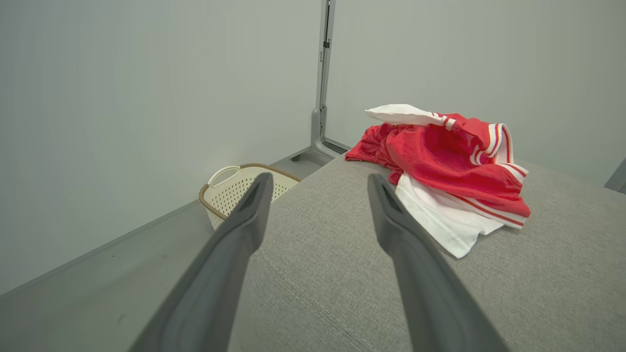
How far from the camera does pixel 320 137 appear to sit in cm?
105.8

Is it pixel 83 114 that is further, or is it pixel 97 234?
pixel 97 234

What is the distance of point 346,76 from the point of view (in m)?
0.975

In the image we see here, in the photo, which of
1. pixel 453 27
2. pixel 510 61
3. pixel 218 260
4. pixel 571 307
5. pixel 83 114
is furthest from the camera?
pixel 453 27

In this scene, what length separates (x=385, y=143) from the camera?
1.211 feet

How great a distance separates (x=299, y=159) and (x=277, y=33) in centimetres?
53.5

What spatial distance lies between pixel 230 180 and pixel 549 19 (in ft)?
3.118

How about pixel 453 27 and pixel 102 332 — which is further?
pixel 453 27

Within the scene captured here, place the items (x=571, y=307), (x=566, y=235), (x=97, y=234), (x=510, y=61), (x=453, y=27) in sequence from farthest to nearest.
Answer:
(x=453, y=27), (x=510, y=61), (x=97, y=234), (x=566, y=235), (x=571, y=307)

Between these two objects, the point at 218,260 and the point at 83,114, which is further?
the point at 83,114

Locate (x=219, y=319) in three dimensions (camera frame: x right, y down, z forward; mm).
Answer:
(-23, 38, 59)

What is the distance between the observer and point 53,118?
1.330 feet

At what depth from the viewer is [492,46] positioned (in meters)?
0.648

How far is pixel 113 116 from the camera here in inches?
18.74

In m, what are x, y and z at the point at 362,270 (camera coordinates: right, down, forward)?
(0.052, 0.105, 0.247)

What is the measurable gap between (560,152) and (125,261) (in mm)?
1206

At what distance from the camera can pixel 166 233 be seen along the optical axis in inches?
27.10

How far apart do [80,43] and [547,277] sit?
0.742m

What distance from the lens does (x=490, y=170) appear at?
0.930 feet

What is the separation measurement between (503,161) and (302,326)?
0.320 metres

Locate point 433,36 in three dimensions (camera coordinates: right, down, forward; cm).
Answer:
(37.4, -40.8, 72.9)

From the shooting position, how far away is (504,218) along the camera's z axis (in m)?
0.273

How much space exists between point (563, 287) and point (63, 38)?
762 millimetres
